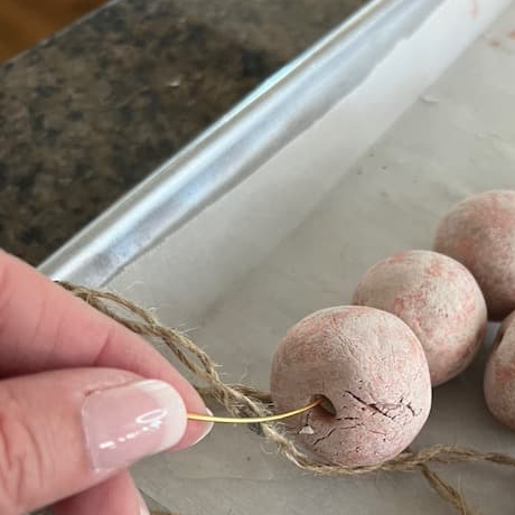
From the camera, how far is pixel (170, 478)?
In this image, the depth of pixel (170, 478) is roughly 209 mm.
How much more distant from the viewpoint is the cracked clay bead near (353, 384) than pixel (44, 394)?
In this image, the cracked clay bead near (353, 384) is behind pixel (44, 394) by roughly 32 mm.
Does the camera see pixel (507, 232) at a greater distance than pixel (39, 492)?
yes
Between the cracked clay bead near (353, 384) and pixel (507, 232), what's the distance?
distance from the cracked clay bead near (353, 384) to pixel (507, 232) is roughly 45 mm
